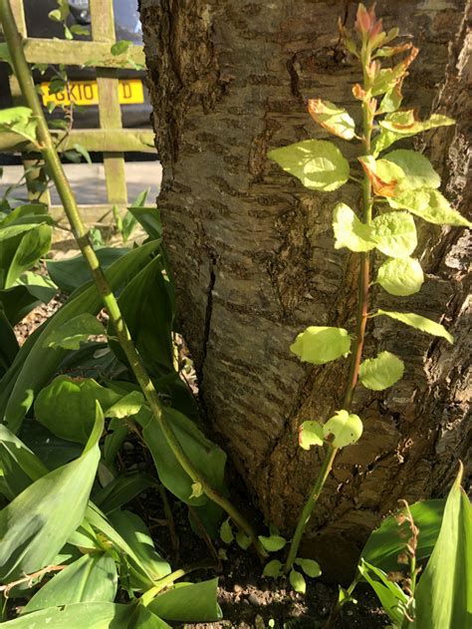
The length of the yellow licence plate at (93, 93) is what?
(A) 216 centimeters
(B) 105 centimeters
(C) 51 centimeters
(C)
Quick one: depth of the yellow licence plate at (93, 93)?
(A) 927 centimeters
(B) 477 centimeters
(B)
